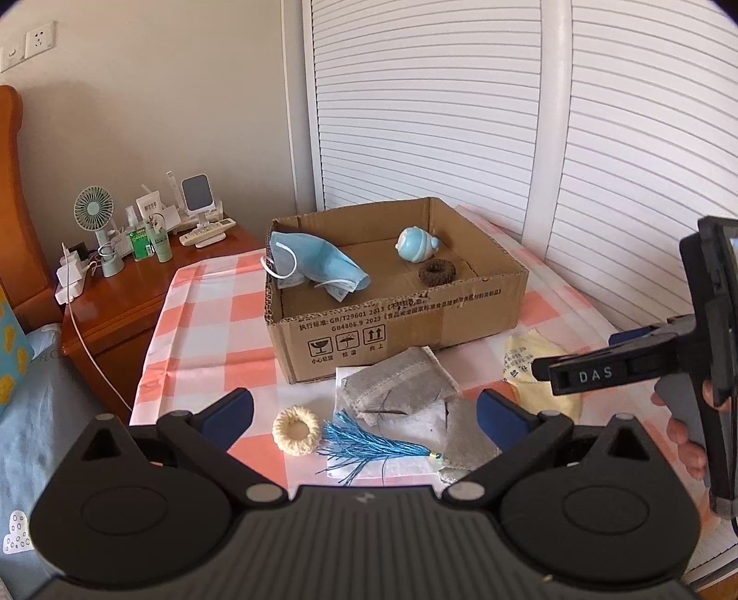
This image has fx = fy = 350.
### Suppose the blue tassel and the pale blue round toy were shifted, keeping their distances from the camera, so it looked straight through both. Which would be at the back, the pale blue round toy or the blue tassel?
the pale blue round toy

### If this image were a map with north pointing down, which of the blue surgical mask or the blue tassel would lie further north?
the blue tassel

